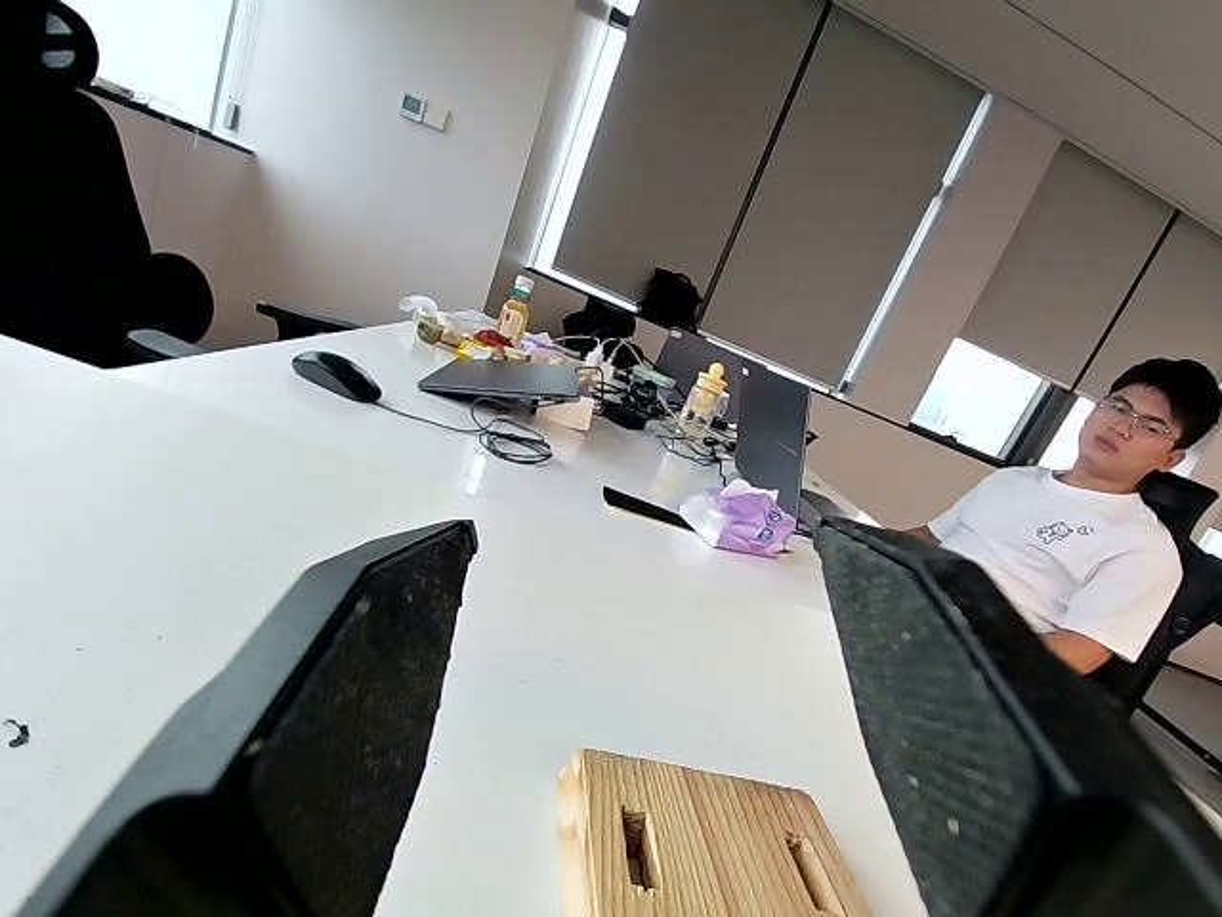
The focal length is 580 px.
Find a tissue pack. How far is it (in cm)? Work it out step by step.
Pixel: (736, 520)
Endpoints: (689, 502), (793, 532)
Size in the image = sqrt((793 - 689)^2 + (532 - 502)^2) = 108 px
Real size: about 14.1 cm
Depth = focal length * real size / size in the image = 580 * 14.1 / 108 = 75.7 cm
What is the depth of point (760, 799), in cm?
29.2
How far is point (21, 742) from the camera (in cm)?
20.1
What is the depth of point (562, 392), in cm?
89.5
